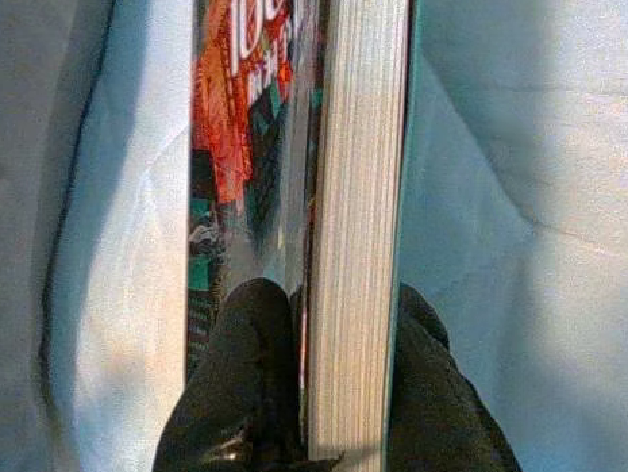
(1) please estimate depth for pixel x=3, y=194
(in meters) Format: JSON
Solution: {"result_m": 0.227}
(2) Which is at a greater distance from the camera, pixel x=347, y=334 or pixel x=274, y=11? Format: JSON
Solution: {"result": "pixel x=274, y=11"}
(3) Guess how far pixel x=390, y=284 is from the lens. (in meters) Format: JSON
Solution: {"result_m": 0.067}
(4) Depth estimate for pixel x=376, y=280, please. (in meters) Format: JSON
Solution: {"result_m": 0.067}
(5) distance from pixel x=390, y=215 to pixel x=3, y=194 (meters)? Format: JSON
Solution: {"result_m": 0.214}
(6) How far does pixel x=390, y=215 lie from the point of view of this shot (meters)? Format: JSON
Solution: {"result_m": 0.068}
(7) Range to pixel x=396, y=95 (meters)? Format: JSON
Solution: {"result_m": 0.070}
